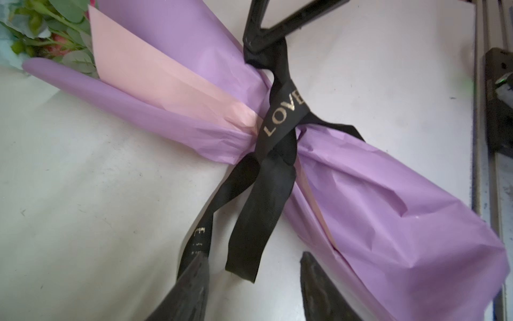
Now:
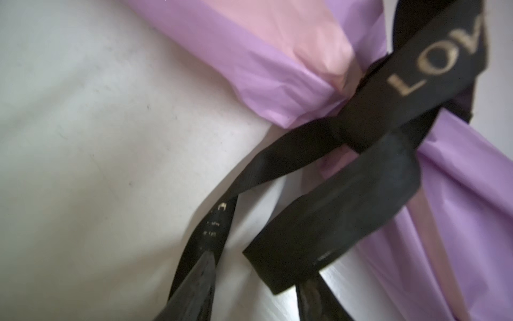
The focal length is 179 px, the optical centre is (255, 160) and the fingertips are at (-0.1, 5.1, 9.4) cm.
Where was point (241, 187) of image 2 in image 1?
[212, 211]
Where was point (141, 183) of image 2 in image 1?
[142, 229]
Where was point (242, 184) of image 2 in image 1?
[212, 209]
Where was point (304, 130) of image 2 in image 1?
[243, 163]
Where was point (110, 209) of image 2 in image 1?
[122, 254]
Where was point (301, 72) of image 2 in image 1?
[229, 131]
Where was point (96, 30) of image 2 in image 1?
[97, 132]
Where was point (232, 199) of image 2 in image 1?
[208, 222]
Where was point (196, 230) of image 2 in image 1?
[185, 253]
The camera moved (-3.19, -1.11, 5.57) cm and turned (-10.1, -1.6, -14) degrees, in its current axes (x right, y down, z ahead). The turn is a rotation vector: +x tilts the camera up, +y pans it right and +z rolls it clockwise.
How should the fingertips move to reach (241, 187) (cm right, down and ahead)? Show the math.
In image 1: (212, 211)
Lens distortion: small
With the camera's turn undone = (212, 211) rotated by (10.1, 1.6, 14) degrees = (211, 168)
Disparity in x = 211 - 241 = -30 px
Pixels from centre = 211 - 255 = -44 px
Depth = (focal length * move right - pixels from centre * move ahead) / disparity = (179 * (-3.19) - (-44) * 5.57) / (-30) = (-571.01 - (-245.08)) / (-30) = -325.93 / (-30) = 10.9 cm
Right of the camera ~ -0.9 cm
Down from the camera ~ 1.5 cm
From the fingertips = (right, down, depth) - fingertips = (-0.9, 1.5, 10.9) - (-0.1, 5.1, 9.4) = (-0.8, -3.6, 1.5) cm
Between the fingers? no
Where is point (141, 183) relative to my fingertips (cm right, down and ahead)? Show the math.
In image 1: (142, 229)
Lens distortion: small, but non-square pixels can throw off triangulation
Estimated depth ~ 11.8 cm
Right of the camera = (x - centre x) * depth / focal length = (141 - 255) * 11.8 / 179 = -7.5 cm
Down from the camera = (y - centre y) * depth / focal length = (183 - 160) * 11.8 / 179 = 1.5 cm
From the fingertips = (right, down, depth) - fingertips = (-7.5, 1.5, 11.8) - (-0.1, 5.1, 9.4) = (-7.4, -3.6, 2.4) cm
Between the fingers? no
